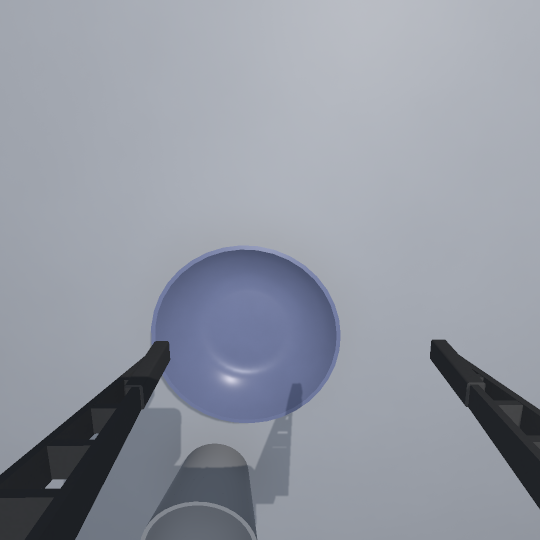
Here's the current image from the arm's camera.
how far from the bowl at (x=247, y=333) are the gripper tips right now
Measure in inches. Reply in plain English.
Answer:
Measured at the fingertips, my distance to the bowl at (x=247, y=333) is 8.3in.
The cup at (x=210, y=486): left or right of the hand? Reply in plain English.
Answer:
Measured against the claw, the cup at (x=210, y=486) lies left.
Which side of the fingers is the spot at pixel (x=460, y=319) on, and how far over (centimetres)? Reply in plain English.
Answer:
I need to move sideways to line up with the spot at pixel (x=460, y=319), and the move is 13.8cm to the right.
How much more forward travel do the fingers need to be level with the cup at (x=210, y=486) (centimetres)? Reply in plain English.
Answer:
Moving straight along its axis, the tool tip reaches the level of the cup at (x=210, y=486) after 13.3cm.
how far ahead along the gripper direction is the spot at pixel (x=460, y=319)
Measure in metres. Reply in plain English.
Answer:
The spot at pixel (x=460, y=319) lies ahead of the gripper tips, along the gripper axis, by 0.199m.
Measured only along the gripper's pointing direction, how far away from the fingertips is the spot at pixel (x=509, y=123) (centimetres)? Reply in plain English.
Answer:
Counting only the direction the gripper points, the spot at pixel (x=509, y=123) is ahead of the jaw tips by 20.1cm.
